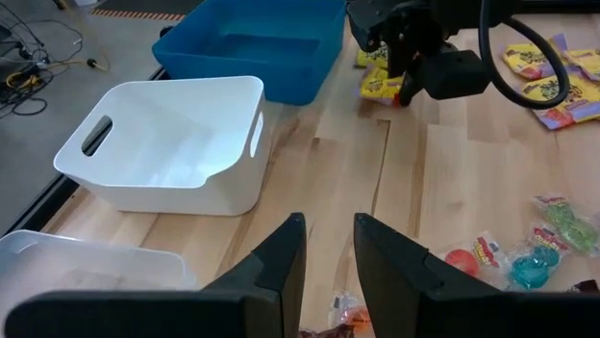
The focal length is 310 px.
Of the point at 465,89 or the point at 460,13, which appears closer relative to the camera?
the point at 460,13

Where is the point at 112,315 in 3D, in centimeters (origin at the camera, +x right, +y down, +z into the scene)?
(-2.2, 1.7, 3.5)

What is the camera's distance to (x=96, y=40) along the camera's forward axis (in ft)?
8.964

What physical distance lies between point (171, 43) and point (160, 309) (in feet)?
1.741

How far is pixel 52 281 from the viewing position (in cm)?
30.7

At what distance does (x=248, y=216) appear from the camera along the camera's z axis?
0.329m

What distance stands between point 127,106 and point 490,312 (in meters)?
0.428

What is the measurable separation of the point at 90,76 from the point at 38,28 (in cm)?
139.1

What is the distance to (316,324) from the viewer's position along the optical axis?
0.829 feet

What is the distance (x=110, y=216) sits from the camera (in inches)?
13.96

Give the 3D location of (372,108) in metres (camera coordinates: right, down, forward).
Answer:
(0.095, -0.079, 0.407)

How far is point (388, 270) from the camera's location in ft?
0.238

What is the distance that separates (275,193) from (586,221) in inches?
11.45

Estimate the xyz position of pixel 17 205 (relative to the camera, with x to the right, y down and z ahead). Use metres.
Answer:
(-1.468, 0.190, 1.609)

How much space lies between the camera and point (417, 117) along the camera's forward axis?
1.259ft

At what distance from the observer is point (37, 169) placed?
177.1 cm

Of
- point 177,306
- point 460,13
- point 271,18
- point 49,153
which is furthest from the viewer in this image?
point 49,153

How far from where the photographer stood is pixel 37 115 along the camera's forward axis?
2.117m

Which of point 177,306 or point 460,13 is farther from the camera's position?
point 460,13

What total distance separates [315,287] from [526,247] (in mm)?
186

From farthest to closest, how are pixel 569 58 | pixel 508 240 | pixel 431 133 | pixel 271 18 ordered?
1. pixel 271 18
2. pixel 569 58
3. pixel 431 133
4. pixel 508 240

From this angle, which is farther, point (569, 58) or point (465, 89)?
point (569, 58)

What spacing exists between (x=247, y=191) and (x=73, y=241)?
15.2 cm
